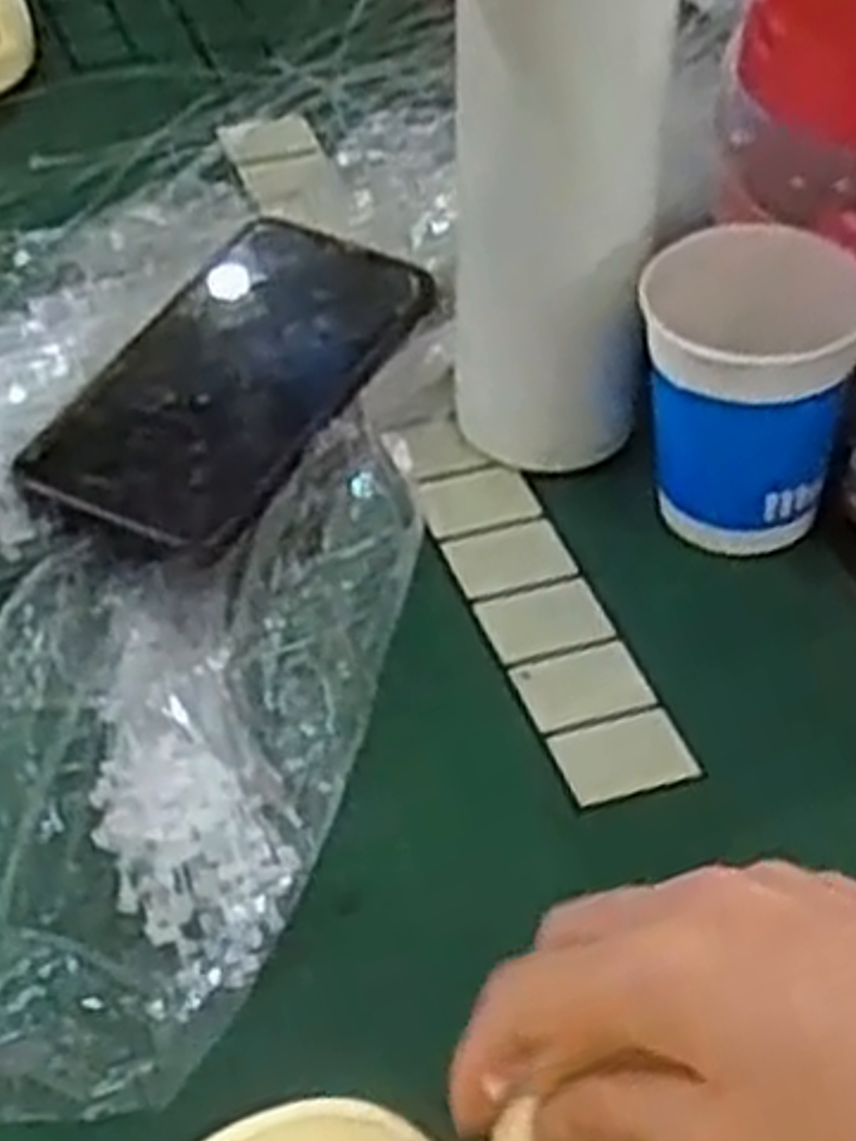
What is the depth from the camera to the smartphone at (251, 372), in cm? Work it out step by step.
Edges: (369, 249), (95, 531)
True size across the view: about 13.3 cm
Apparent size = sqrt((369 - 95)^2 + (531 - 249)^2) = 393 px
Focal length: about 1740 px
Depth = focal length * true size / apparent size = 1740 * 13.3 / 393 = 58.9 cm
